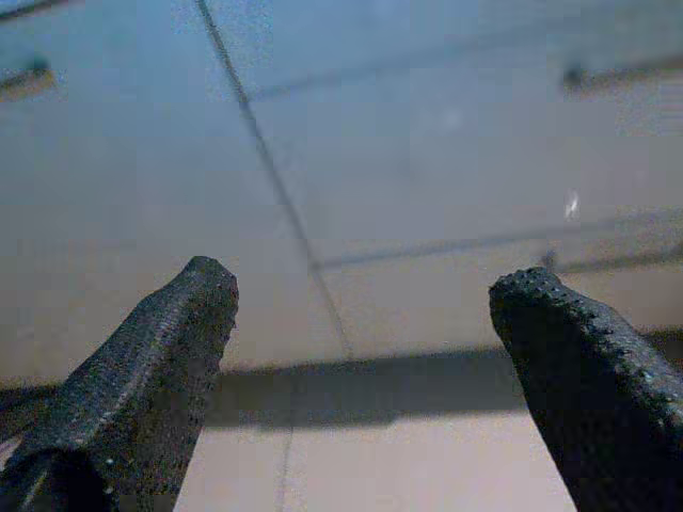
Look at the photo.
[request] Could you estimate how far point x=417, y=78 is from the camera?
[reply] 42.1 cm
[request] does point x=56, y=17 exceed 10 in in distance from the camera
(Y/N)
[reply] Y
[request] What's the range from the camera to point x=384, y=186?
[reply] 51.5 cm
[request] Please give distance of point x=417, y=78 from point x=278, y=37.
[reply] 14.0 cm
